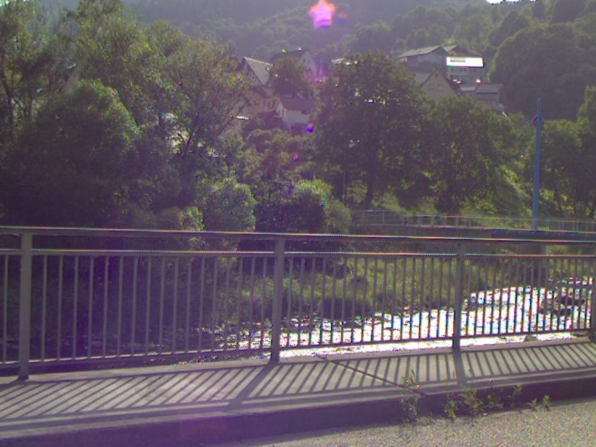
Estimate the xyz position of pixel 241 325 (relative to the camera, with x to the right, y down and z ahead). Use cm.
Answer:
(-52, 91, 758)

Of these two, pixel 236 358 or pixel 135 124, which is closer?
pixel 236 358

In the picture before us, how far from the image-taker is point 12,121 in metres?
44.0

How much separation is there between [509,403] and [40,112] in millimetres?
35845

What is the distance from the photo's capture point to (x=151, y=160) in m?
42.6

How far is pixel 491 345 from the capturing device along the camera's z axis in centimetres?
908

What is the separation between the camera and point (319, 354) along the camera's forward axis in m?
7.97

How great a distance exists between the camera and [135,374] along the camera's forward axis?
21.9 ft

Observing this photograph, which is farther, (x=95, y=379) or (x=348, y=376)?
(x=348, y=376)

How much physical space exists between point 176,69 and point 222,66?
286 centimetres

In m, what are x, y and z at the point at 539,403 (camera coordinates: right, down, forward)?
(2.14, 1.54, 7.38)

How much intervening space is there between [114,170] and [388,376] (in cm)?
3442

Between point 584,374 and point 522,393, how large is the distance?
90cm

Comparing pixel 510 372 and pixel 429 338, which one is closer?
pixel 510 372

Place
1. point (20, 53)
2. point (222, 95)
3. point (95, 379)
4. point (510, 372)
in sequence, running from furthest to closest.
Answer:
point (222, 95), point (20, 53), point (510, 372), point (95, 379)

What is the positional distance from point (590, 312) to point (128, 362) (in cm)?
618

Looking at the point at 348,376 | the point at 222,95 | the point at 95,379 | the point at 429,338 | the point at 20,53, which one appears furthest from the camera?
the point at 222,95

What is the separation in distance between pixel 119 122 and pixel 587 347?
32.5m

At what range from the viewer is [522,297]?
986cm

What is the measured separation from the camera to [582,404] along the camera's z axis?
7.38m

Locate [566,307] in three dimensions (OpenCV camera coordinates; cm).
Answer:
(333, 100, 1034)

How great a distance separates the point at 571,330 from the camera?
415 inches

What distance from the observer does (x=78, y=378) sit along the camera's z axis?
21.1ft
